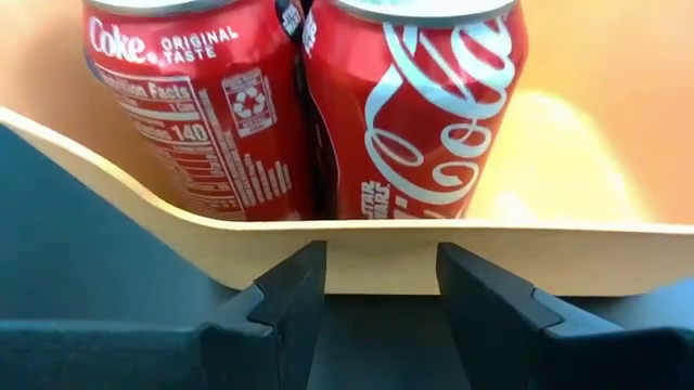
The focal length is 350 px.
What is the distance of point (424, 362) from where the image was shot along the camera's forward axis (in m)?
0.15

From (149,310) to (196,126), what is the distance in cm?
11.2

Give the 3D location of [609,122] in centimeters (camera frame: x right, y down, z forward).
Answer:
(16.0, -4.7, 21.5)

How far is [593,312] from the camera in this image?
166mm

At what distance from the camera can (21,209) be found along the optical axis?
20.5 cm

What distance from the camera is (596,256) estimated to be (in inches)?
4.53

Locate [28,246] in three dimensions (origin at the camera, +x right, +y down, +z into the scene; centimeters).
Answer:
(-17.5, 2.6, 18.9)

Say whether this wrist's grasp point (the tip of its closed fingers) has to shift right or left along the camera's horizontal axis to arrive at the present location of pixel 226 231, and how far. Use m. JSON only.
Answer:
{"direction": "left", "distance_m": 0.046}

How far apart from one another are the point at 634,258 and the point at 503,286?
0.07 meters

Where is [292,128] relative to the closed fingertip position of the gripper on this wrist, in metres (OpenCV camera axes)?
(-0.030, -0.043, 0.010)

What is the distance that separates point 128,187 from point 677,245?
162 mm

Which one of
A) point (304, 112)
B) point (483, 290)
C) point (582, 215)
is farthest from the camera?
point (582, 215)

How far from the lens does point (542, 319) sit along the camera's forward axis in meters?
0.06

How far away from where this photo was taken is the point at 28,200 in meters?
0.21

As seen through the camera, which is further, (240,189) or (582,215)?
(582,215)

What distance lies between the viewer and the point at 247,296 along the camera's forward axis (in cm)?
6.9

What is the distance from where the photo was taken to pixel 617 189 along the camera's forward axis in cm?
20.3

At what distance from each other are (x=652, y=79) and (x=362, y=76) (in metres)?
0.19

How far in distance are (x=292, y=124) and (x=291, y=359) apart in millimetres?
76

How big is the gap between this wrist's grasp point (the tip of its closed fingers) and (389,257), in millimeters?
8

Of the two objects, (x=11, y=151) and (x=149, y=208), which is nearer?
(x=149, y=208)

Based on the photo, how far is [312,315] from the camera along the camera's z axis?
3.42 inches

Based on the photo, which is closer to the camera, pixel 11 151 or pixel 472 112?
pixel 472 112

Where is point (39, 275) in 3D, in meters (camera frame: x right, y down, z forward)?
(-0.160, 0.040, 0.179)

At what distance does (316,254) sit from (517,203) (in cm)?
15.1

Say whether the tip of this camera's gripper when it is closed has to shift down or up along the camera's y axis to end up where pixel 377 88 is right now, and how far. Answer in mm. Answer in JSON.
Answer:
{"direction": "up", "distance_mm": 47}

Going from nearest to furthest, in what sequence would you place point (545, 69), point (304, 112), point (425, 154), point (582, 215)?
point (425, 154) < point (304, 112) < point (582, 215) < point (545, 69)
